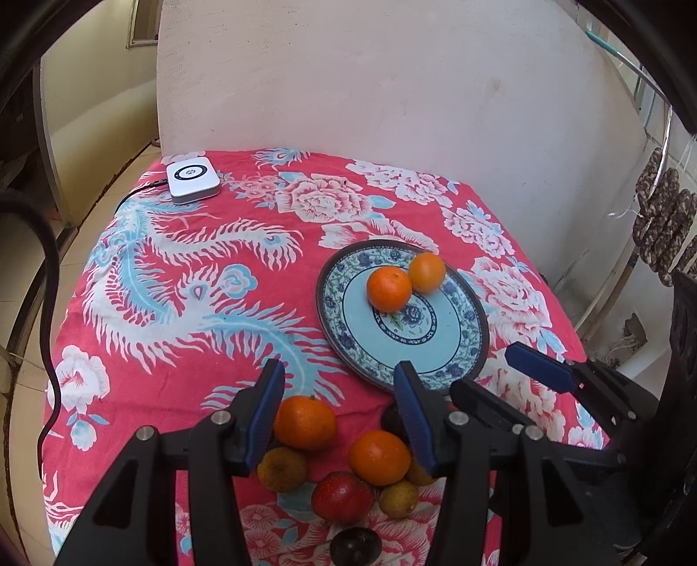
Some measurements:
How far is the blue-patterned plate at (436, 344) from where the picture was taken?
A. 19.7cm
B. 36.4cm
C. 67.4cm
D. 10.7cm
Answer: A
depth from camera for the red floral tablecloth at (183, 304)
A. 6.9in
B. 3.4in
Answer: A
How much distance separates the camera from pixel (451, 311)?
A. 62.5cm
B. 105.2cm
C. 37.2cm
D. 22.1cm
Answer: D
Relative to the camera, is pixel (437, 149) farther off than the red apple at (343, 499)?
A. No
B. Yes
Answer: B
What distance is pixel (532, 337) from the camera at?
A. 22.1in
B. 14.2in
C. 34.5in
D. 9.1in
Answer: D
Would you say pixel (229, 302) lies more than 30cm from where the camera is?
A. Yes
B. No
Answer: B
